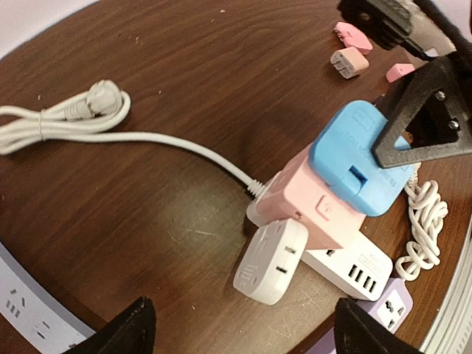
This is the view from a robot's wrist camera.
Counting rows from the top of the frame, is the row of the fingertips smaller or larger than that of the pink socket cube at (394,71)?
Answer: The row number is larger for the fingertips.
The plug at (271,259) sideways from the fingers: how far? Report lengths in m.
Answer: 0.015 meters to the right or so.
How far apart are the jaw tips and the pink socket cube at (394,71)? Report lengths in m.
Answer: I estimate 0.425 meters.
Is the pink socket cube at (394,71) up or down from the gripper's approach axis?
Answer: The gripper should go up.
